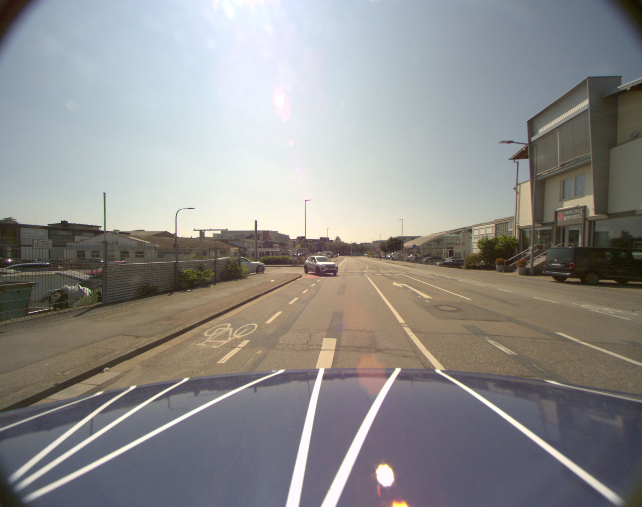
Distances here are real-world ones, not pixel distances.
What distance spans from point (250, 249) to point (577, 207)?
227 feet

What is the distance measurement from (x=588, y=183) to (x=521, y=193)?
6253mm

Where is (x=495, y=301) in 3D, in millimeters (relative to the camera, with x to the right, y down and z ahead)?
(6899, 1819, 8960)

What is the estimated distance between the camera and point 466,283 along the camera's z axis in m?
15.7

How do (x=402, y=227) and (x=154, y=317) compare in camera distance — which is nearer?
(x=154, y=317)

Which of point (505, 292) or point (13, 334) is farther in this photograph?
point (505, 292)

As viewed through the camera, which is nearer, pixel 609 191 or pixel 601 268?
pixel 601 268

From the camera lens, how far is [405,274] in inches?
829

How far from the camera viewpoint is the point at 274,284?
483 inches

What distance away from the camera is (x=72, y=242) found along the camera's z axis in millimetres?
40540

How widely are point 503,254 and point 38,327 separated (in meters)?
30.1

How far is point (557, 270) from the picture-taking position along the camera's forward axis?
40.2 feet

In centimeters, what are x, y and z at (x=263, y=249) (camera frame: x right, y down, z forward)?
(-1904, -209, 7312)

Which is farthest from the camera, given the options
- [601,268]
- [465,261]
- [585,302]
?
[465,261]

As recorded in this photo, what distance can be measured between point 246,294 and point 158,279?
2985 mm

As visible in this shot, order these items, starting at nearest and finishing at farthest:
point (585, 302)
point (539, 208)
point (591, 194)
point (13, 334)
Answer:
point (13, 334) < point (585, 302) < point (591, 194) < point (539, 208)

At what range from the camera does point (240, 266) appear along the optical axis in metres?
13.2

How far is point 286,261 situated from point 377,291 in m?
21.6

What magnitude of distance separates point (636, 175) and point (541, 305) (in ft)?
42.2

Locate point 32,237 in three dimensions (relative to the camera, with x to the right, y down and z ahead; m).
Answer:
(-55.63, -3.53, 43.35)

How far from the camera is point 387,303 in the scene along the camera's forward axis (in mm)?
8097

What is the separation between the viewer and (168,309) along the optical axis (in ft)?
21.3

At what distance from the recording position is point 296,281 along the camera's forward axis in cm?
1440
